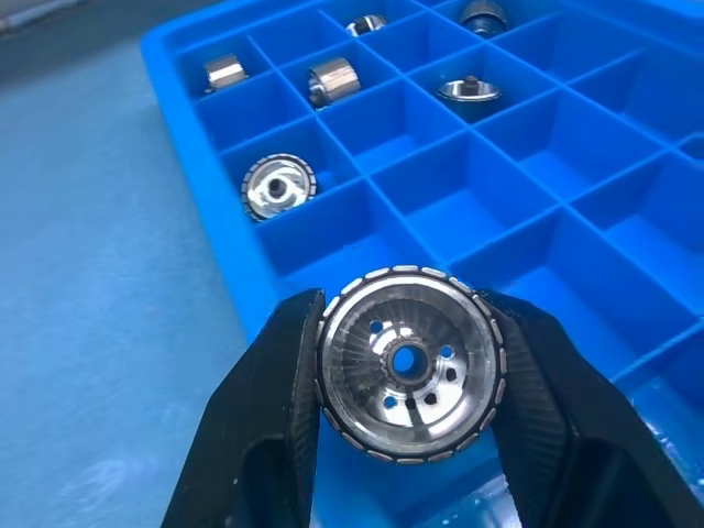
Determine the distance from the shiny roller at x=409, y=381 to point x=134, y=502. 13.1 centimetres
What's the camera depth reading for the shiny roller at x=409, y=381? 8.3 centimetres
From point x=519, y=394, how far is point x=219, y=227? 11.4 centimetres
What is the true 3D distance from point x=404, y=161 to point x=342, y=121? 5.4 centimetres
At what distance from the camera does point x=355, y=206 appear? 18.4 centimetres
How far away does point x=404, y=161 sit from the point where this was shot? 18.2 centimetres
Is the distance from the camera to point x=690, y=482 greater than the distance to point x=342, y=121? no
